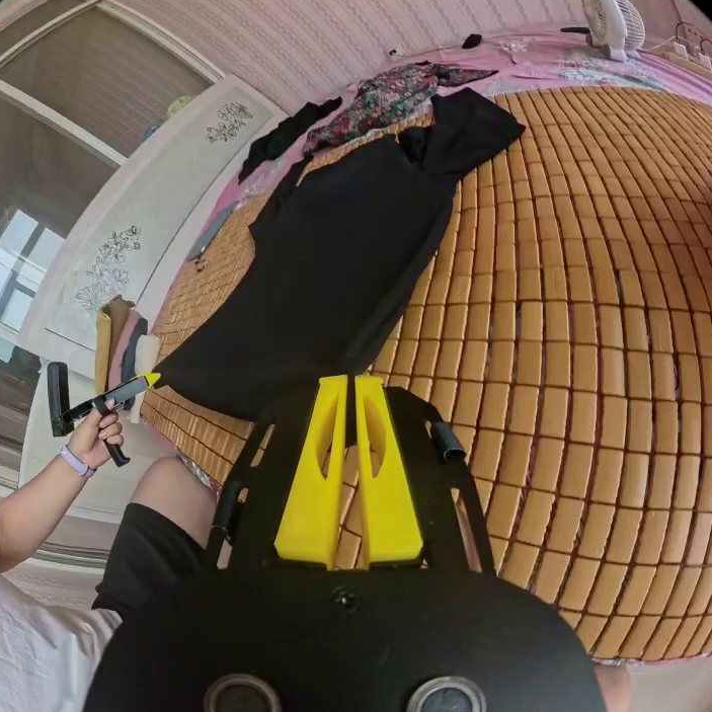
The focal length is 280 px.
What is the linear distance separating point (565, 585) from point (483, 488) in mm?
92

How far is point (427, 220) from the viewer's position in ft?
1.026

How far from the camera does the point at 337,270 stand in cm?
35.5

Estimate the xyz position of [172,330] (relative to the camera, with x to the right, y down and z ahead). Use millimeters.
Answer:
(-529, -81, 723)

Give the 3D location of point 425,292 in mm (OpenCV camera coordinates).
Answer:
(70, -64, 279)

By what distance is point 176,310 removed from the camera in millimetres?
785

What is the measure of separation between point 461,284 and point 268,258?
1.146 feet

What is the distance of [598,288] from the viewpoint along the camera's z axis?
178 mm

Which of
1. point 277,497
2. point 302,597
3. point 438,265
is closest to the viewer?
point 302,597

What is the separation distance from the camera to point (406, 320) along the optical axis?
27.7cm

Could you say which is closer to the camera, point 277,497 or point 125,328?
point 277,497

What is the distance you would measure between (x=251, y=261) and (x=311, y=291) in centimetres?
27.7

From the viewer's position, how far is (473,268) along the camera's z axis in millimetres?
259

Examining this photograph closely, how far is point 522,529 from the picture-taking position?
0.483ft

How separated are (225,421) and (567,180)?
1.759ft

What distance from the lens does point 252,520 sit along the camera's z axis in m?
0.059

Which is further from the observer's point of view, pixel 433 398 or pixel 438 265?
pixel 438 265

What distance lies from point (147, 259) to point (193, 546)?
41.15 inches

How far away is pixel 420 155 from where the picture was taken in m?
0.350

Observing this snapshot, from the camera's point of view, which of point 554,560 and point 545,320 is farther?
point 545,320

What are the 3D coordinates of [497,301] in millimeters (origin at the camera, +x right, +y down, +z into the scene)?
(122, -49, 228)

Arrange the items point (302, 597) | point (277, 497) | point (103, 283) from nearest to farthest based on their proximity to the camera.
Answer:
point (302, 597) < point (277, 497) < point (103, 283)

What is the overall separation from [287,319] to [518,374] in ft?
0.921
